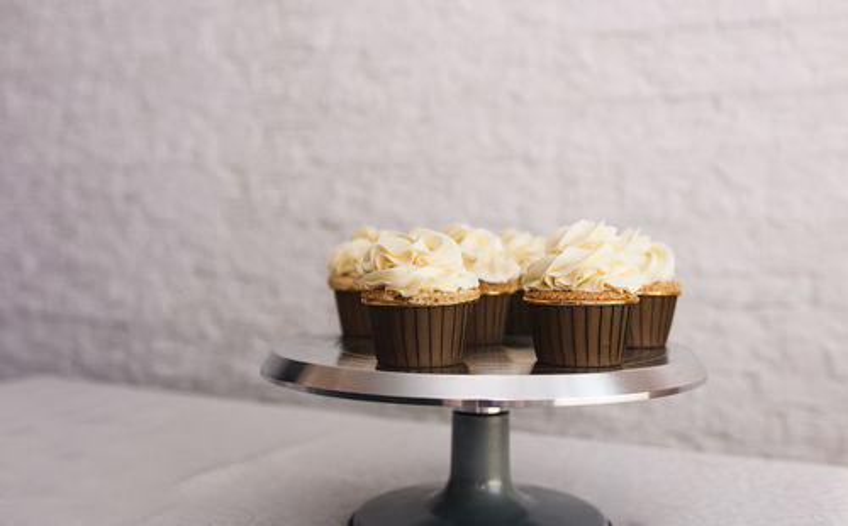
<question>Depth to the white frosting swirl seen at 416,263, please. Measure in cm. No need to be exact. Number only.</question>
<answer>79</answer>
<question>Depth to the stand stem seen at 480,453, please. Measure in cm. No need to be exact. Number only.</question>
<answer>86</answer>
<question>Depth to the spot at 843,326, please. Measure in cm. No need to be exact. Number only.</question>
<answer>109</answer>
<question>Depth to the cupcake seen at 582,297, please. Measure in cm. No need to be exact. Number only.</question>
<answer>78</answer>
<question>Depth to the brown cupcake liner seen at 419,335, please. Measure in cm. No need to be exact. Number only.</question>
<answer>76</answer>
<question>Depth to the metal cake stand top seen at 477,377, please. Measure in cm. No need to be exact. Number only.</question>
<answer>71</answer>
